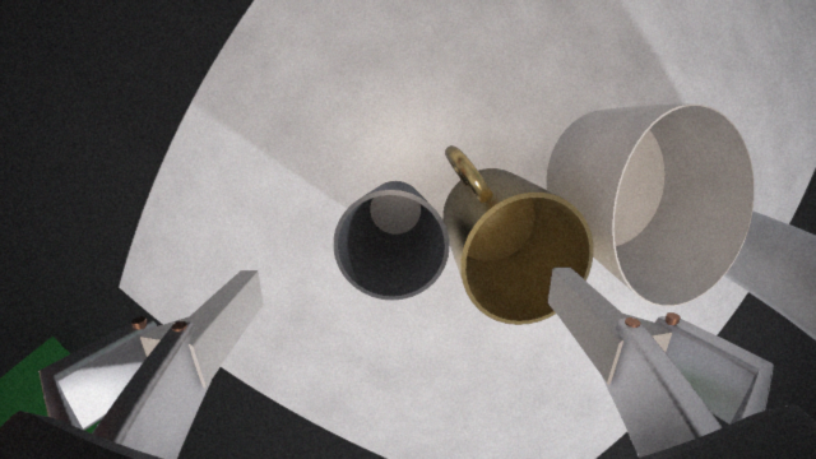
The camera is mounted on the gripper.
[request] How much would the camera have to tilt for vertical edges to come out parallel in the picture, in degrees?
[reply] Approximately 74 degrees.
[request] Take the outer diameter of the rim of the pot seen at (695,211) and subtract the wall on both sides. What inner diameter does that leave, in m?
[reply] Approximately 0.141 m.
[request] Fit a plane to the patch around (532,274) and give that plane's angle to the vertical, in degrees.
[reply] Approximately 0 degrees.
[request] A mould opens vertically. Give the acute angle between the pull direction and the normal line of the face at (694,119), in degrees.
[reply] Approximately 89 degrees.
